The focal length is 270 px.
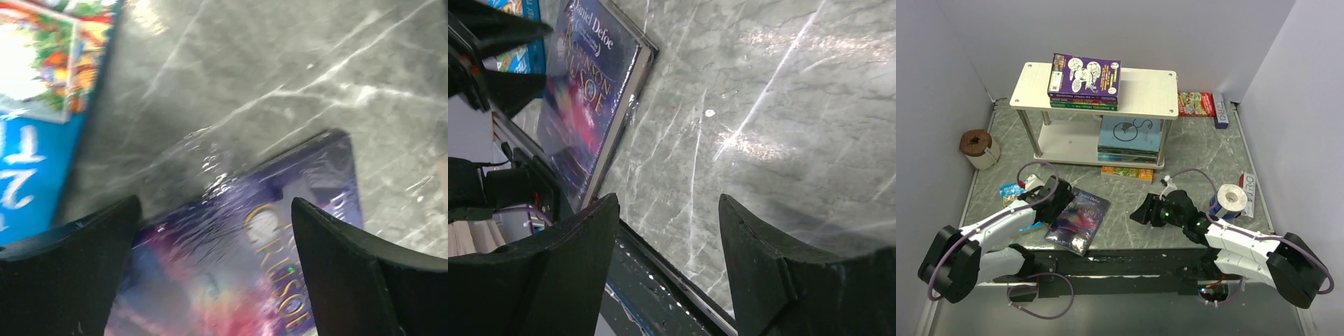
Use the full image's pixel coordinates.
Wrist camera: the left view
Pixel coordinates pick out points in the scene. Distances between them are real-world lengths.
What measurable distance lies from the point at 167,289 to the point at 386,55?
0.194 meters

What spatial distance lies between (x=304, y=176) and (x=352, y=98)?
2.42 inches

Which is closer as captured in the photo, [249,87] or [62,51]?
[62,51]

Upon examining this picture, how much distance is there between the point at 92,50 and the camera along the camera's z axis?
0.103 metres

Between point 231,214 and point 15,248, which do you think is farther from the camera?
point 231,214

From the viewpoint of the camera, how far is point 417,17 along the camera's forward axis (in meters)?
0.166

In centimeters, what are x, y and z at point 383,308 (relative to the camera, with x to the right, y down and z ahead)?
(3.7, 3.2, 6.3)

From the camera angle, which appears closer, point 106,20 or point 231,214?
point 106,20

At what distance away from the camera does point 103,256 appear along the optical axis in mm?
109

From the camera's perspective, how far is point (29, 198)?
115 mm

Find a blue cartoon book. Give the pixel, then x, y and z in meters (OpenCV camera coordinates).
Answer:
(34, 141), at (-0.074, -0.011, 0.107)

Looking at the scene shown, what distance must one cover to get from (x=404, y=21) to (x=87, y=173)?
20.2 centimetres

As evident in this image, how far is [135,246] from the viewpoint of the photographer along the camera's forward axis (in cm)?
14.4

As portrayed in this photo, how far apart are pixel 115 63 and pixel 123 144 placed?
0.127 feet

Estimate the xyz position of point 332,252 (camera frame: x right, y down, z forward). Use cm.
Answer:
(3.6, 2.7, 9.0)

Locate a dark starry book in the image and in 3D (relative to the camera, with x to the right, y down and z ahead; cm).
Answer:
(245, 279), at (1.5, 6.9, 17.2)

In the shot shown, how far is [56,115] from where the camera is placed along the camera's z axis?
106 millimetres

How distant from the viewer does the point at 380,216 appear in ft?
0.734

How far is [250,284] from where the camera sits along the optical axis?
174mm
